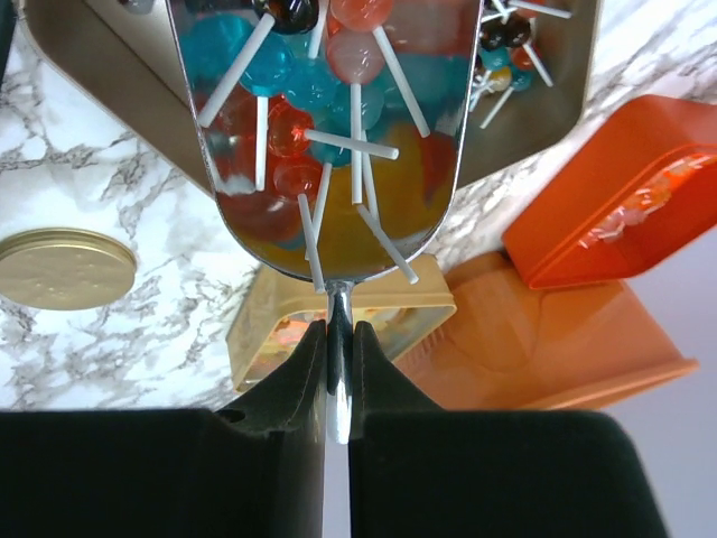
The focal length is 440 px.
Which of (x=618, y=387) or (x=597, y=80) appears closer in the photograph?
(x=597, y=80)

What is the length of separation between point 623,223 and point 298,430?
1.728 ft

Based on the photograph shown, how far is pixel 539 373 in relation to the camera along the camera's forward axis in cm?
38.9

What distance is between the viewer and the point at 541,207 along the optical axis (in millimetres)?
394

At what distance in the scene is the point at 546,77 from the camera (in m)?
0.242

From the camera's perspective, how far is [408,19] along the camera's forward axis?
0.103 meters

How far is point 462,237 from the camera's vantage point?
0.425 metres

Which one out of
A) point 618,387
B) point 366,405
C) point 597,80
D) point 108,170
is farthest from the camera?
point 618,387

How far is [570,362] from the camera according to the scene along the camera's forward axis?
39.5 centimetres

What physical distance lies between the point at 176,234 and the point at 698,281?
2.142 feet

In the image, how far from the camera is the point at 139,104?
176 millimetres

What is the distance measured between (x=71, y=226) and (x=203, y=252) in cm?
8.7

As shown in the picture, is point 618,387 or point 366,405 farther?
point 618,387

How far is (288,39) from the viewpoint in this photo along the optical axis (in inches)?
4.17

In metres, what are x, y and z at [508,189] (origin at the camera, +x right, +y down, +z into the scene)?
(0.126, -0.070, 0.377)

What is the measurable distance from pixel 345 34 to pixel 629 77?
0.281m

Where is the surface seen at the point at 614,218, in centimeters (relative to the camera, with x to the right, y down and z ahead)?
(26.9, -5.7, 46.4)
